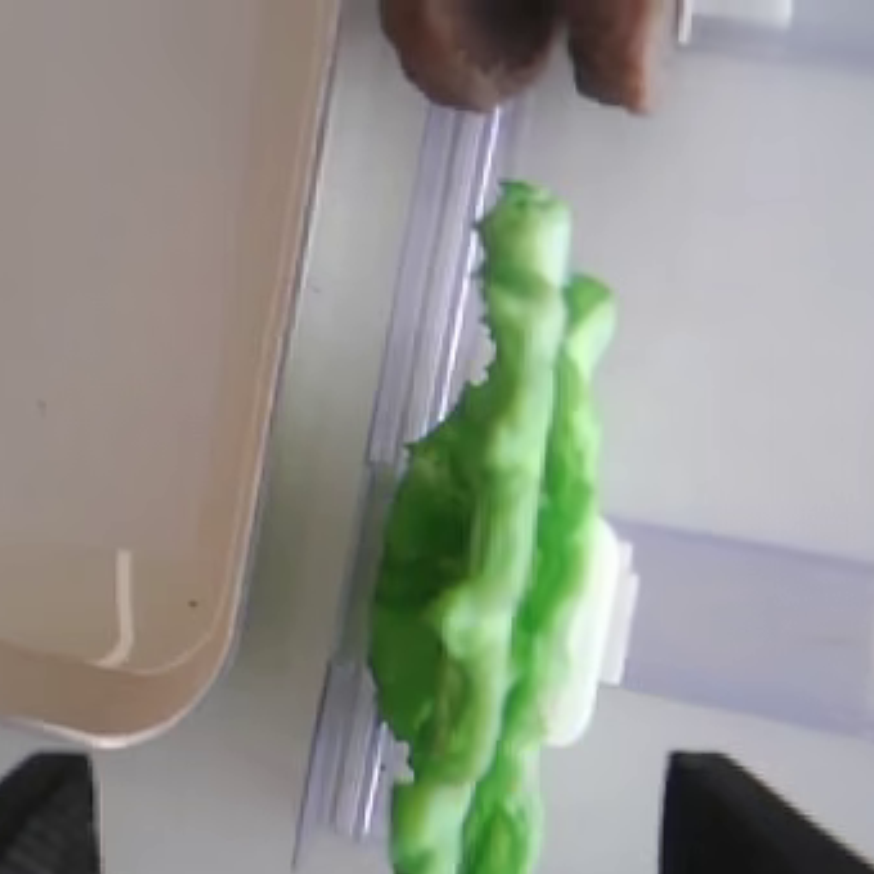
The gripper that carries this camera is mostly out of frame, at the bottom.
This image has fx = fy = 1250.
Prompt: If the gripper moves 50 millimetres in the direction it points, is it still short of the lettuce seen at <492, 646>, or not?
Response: No.

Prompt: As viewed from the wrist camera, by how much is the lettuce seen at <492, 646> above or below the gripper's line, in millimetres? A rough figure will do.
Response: Up 10 millimetres.

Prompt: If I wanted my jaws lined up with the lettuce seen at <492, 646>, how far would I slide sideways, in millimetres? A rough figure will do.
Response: Right 13 millimetres.

